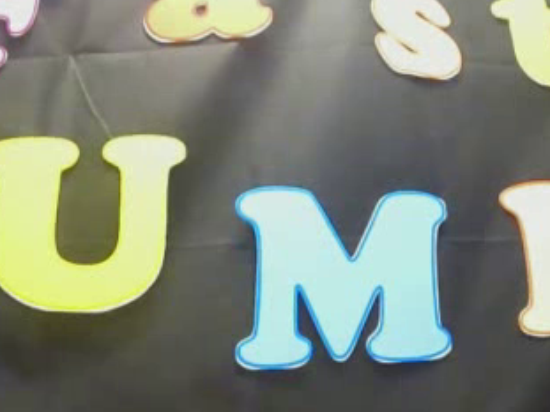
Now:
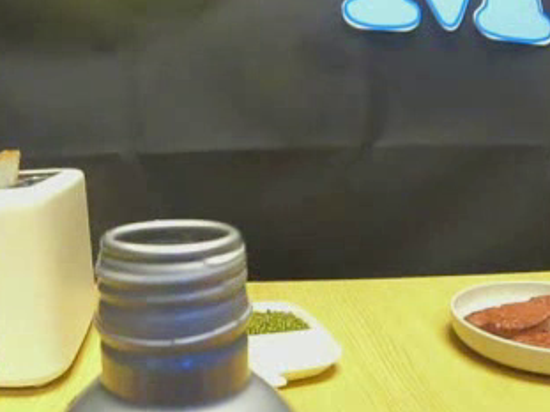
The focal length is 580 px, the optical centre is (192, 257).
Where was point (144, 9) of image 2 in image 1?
[63, 341]
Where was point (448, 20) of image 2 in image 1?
[339, 351]
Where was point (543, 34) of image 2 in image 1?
[438, 348]
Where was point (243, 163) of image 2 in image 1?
out of view
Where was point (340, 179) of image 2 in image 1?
out of view
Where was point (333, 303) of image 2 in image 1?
out of view
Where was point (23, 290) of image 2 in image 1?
out of view
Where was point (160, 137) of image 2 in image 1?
out of view
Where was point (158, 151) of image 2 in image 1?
out of view
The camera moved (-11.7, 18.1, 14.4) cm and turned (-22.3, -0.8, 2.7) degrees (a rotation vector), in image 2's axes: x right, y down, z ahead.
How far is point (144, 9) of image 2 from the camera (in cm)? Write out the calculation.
In image 1: (63, 341)
Lens distortion: too large to triangulate
Depth: about 65.7 cm
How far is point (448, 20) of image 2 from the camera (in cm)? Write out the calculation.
In image 1: (339, 351)
Lens distortion: too large to triangulate
Depth: about 66.5 cm
